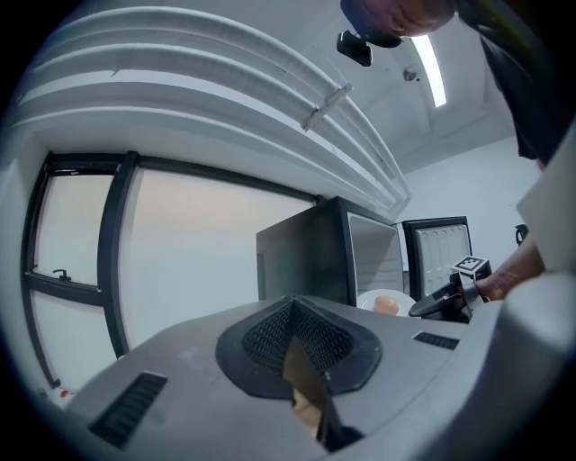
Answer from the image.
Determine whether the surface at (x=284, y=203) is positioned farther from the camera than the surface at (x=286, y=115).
yes
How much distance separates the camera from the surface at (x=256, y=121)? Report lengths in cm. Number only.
74.5
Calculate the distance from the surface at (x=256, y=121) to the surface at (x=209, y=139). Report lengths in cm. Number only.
34.0
